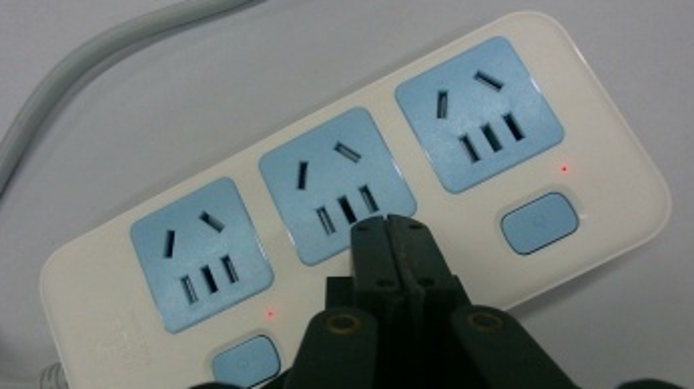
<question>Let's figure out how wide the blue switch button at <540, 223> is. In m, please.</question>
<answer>0.011 m</answer>
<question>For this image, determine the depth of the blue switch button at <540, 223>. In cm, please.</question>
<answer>10.9 cm</answer>
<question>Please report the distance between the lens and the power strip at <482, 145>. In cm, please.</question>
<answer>11.4 cm</answer>
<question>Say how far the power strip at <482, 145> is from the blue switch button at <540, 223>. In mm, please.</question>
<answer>25 mm</answer>
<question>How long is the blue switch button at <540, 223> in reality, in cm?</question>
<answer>1.9 cm</answer>
